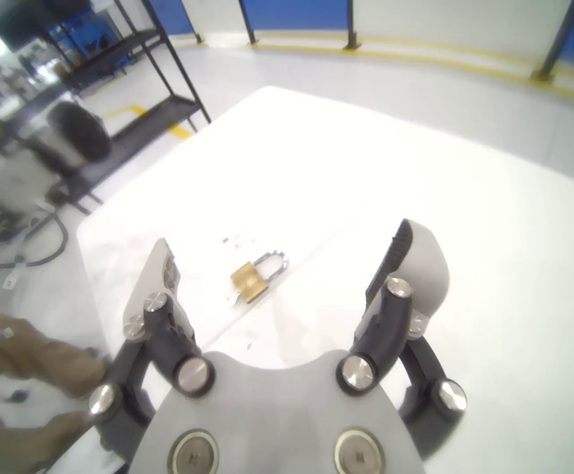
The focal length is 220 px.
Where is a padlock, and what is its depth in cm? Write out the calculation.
Pixel: (250, 283)
Edge pixels: (237, 290), (285, 254)
Size in pixels = √((285 - 237)² + (290 - 254)²) = 60 px
Real size ≈ 7.9 cm
Distance = focal length × real size / size in pixels = 220 × 7.9 / 60 = 29.0 cm
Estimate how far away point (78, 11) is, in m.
2.629
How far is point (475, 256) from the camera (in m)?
0.232
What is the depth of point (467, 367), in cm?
18.6
